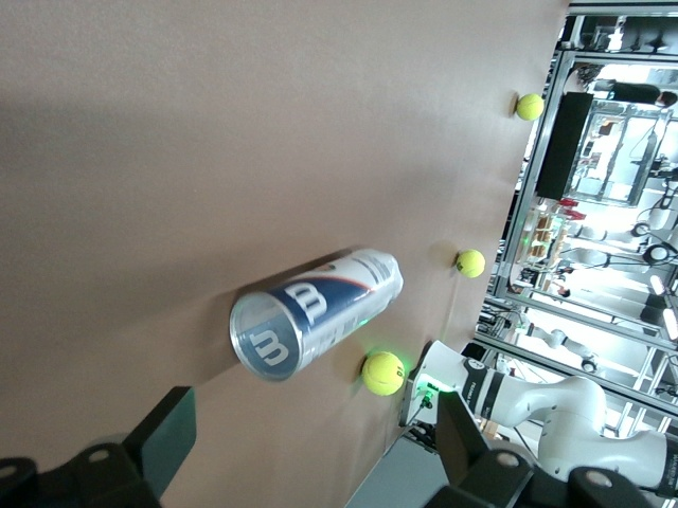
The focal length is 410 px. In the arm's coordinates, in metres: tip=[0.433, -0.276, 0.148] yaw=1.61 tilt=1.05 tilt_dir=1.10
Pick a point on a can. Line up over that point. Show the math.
Can: at (283, 325)
Going straight down, the gripper lands at: (100, 294)
Error right in the picture ≈ 0.101 m
Error up in the picture ≈ -0.073 m
Picture right, in the arm's axes = (cos(yaw), sin(yaw)) = (cos(1.61), sin(1.61)) = (-0.039, 0.999)
Picture up, in the arm's axes = (-sin(yaw), cos(yaw)) = (-0.999, -0.039)
Move = error right · picture right + error up · picture up = 0.101 · (-0.039, 0.999) + (-0.073) · (-0.999, -0.039) = (0.069, 0.104) m
Target = tip + move = (0.433, -0.276) + (0.069, 0.104) = (0.502, -0.172) m
Distance to move = √(0.069² + 0.104²) = 0.125 m
Already lined up (within 0.02 m)? 0.125 ≥ 0.02, so no
